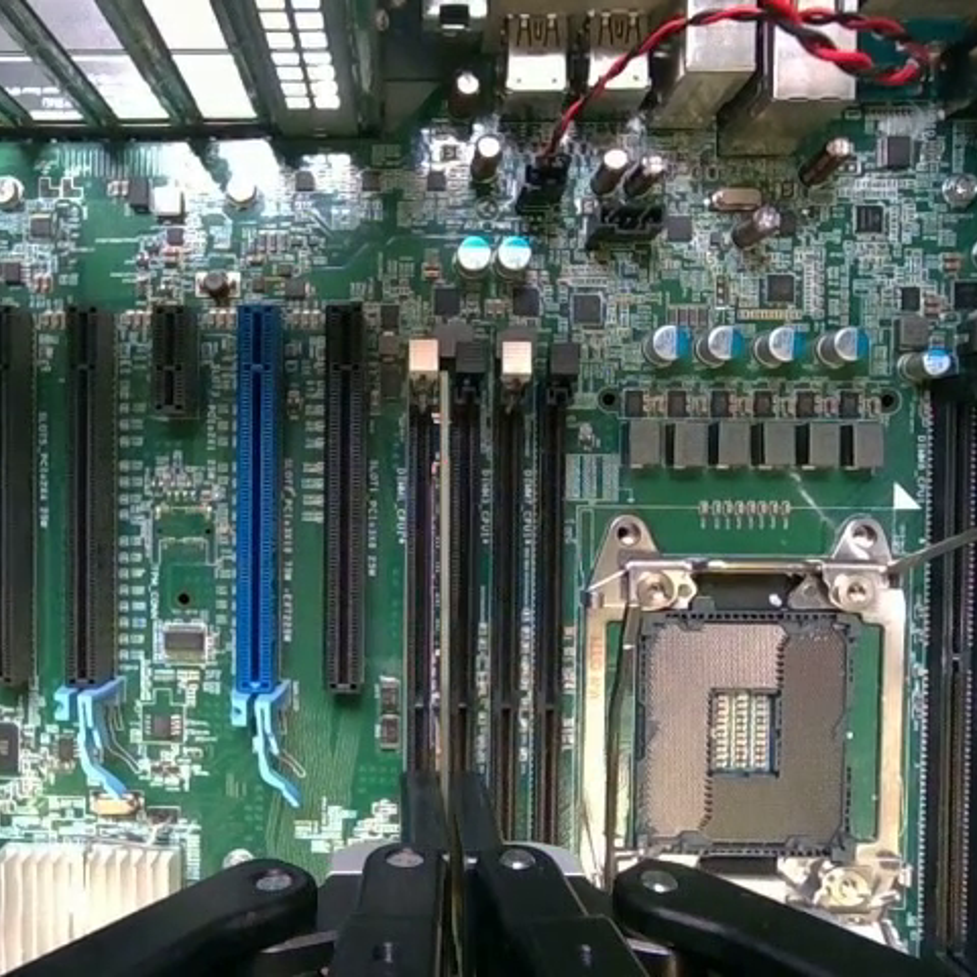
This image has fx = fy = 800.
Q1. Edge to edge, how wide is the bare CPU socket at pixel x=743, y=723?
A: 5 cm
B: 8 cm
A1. A

